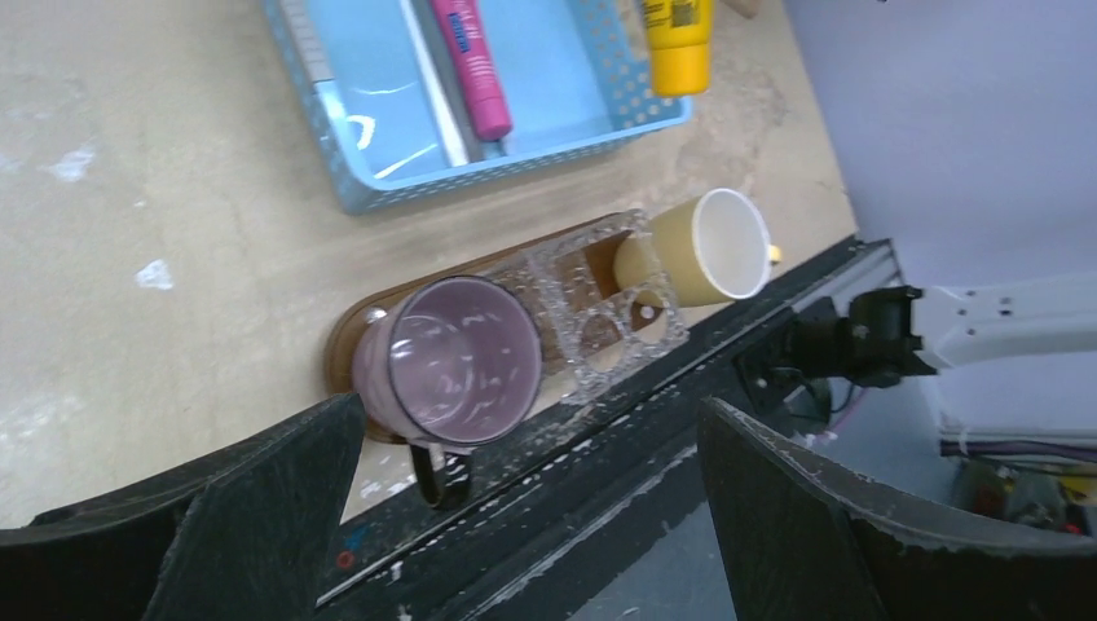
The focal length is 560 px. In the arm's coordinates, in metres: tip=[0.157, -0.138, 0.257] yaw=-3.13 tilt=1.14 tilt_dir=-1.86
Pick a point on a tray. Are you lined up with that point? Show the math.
Tray: at (584, 104)
Where the gripper would land if lowered straight down: (324, 417)
Gap right in the image ≈ 0.196 m
Gap up in the image ≈ 0.285 m
Image right, in the arm's axes = (cos(yaw), sin(yaw)) = (cos(-3.13), sin(-3.13)) = (-1.000, -0.012)
Image up, in the arm's axes = (-sin(yaw), cos(yaw)) = (0.012, -1.000)
Move = gap right × image right + gap up × image up = 0.196 × (-1.000, -0.012) + 0.285 × (0.012, -1.000) = (-0.193, -0.287) m
Target = tip + move = (0.157, -0.138) + (-0.193, -0.287) = (-0.036, -0.425) m
Length of the move = √((-0.193)² + (-0.287)²) = 0.346 m
Lined up (within 0.02 m)? 0.346 ≥ 0.02, so no
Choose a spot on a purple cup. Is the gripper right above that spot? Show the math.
Purple cup: at (446, 355)
Where the gripper would land if lowered straight down: (324, 417)
Gap right in the image ≈ 0.065 m
Gap up in the image ≈ 0.041 m
Image right, in the arm's axes = (cos(yaw), sin(yaw)) = (cos(-3.13), sin(-3.13)) = (-1.000, -0.012)
Image up, in the arm's axes = (-sin(yaw), cos(yaw)) = (0.012, -1.000)
Move = gap right × image right + gap up × image up = 0.065 × (-1.000, -0.012) + 0.041 × (0.012, -1.000) = (-0.065, -0.042) m
Target = tip + move = (0.157, -0.138) + (-0.065, -0.042) = (0.092, -0.180) m
Length of the move = √((-0.065)² + (-0.042)²) = 0.077 m
Lined up (within 0.02 m)? 0.077 ≥ 0.02, so no
